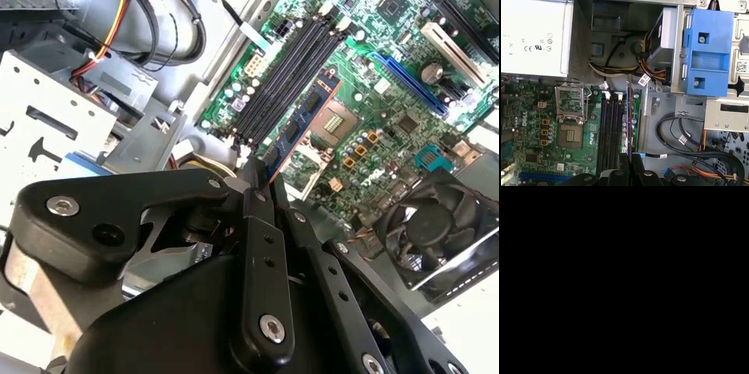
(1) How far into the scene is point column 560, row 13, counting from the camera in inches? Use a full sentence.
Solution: The picture puts point column 560, row 13 at a depth of 7.8 in.
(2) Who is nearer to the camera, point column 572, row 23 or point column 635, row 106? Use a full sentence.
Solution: For point column 572, row 23 versus point column 635, row 106, closer to the camera is point column 572, row 23.
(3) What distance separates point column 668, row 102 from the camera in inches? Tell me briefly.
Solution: Point column 668, row 102 is at a depth of 14.0 in.
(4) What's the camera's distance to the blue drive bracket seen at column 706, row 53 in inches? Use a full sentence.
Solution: By my estimate, the blue drive bracket seen at column 706, row 53 is 7.7 in from the camera.
